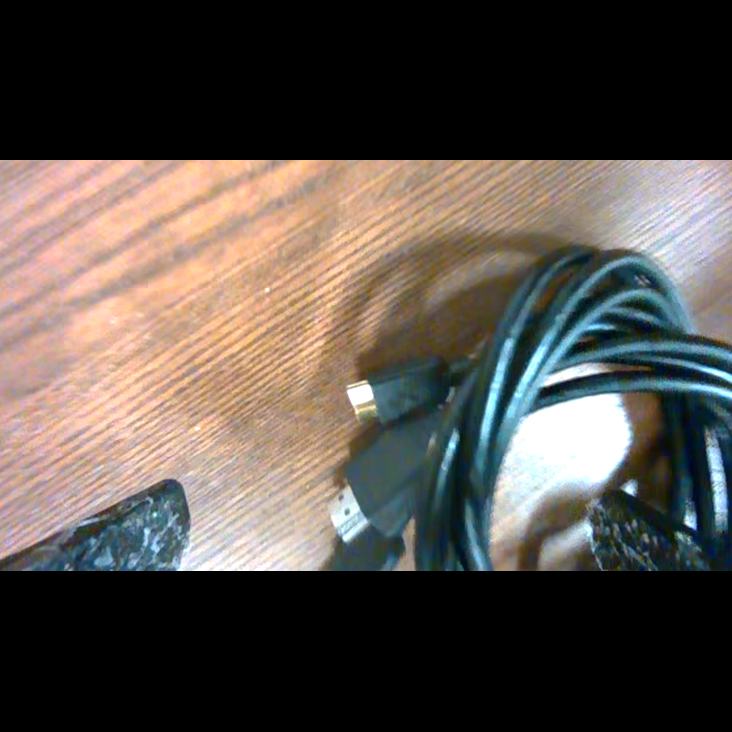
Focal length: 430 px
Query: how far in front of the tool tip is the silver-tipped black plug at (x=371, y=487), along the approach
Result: 0.016 m
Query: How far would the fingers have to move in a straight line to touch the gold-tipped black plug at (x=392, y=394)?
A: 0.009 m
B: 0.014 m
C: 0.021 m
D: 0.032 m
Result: D
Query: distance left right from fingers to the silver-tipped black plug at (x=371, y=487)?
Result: 0.007 m left
